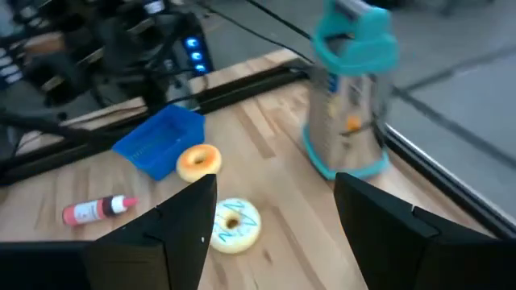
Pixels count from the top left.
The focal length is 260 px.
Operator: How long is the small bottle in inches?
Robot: 4.6 inches
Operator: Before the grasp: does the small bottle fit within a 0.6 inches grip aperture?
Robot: no
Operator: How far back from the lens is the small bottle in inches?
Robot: 16.7 inches
